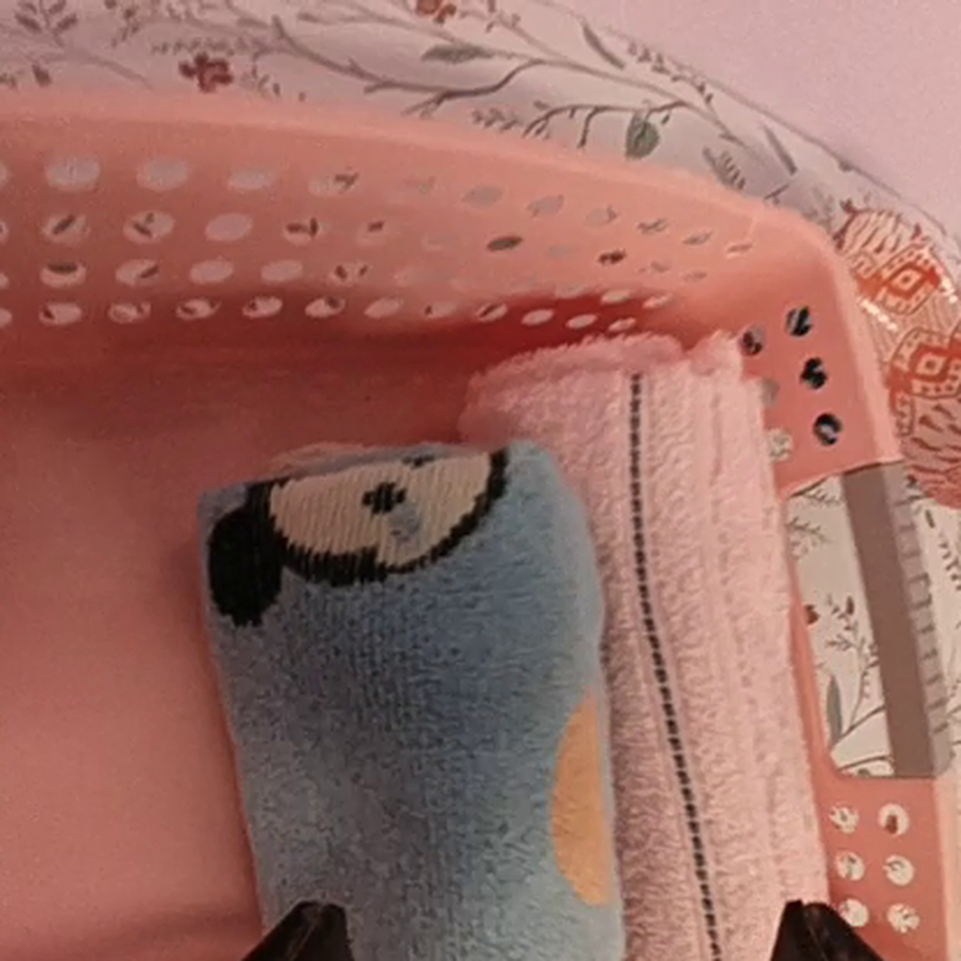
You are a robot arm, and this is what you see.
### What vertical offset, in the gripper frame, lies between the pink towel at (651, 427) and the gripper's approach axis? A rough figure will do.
Should be 4 cm up.

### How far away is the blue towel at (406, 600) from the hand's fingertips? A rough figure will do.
approx 6 cm

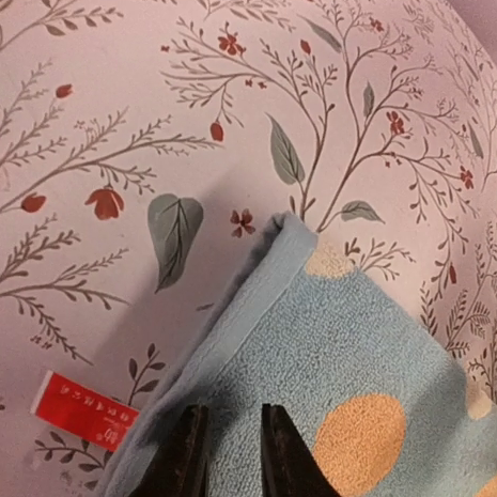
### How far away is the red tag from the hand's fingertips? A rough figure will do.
approx 5 cm

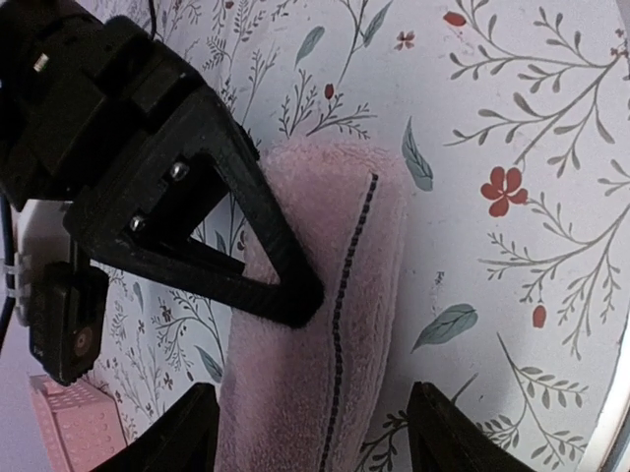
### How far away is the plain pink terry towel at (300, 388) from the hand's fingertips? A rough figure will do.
approx 2 cm

